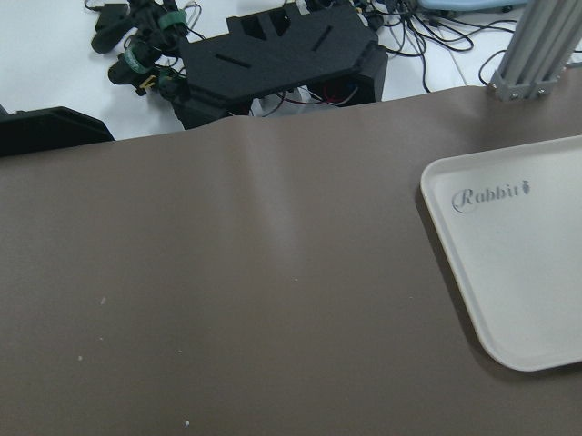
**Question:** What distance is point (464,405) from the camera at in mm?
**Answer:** around 350 millimetres

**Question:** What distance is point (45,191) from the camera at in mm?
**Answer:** around 480 millimetres

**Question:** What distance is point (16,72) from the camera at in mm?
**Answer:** around 724 millimetres

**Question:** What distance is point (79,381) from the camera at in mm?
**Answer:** around 377 millimetres

